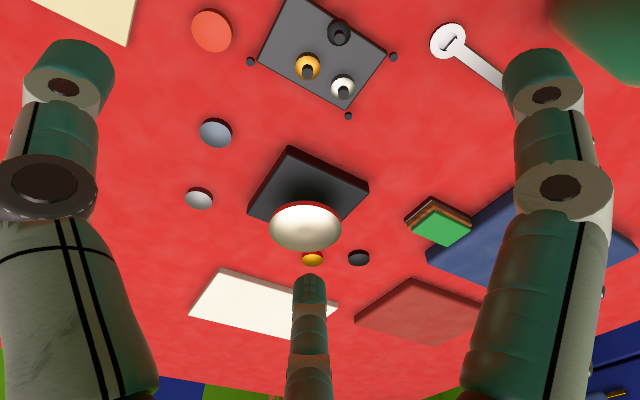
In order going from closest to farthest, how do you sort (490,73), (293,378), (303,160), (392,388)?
(293,378) < (490,73) < (303,160) < (392,388)

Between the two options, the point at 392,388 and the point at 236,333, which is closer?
the point at 236,333

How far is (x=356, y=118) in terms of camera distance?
47.7 centimetres

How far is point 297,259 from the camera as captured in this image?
713 millimetres

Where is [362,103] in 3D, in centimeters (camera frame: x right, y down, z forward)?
(5.7, -12.9, 46.1)

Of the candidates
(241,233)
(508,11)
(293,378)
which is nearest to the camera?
(293,378)

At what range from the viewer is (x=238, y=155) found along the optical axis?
521 mm

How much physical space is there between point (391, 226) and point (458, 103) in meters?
0.26

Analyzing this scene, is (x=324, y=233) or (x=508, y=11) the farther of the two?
(x=324, y=233)

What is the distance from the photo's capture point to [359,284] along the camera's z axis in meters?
0.78

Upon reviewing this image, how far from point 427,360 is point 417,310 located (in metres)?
0.41

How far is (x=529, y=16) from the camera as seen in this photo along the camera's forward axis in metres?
0.39

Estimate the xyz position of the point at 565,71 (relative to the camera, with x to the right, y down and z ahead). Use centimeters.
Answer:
(5.8, -3.0, 8.1)

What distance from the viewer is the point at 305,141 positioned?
19.84 inches

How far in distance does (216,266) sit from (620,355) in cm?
203.9

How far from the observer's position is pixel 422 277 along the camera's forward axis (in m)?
0.76

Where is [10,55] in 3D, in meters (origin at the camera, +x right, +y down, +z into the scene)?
(-0.371, -0.173, 0.413)

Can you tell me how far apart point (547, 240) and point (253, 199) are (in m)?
0.53

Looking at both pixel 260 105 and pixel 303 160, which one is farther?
pixel 303 160

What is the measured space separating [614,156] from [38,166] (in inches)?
26.99

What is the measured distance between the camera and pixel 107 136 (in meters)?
0.50

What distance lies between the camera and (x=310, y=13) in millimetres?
371

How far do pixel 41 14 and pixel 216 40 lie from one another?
19.4 centimetres
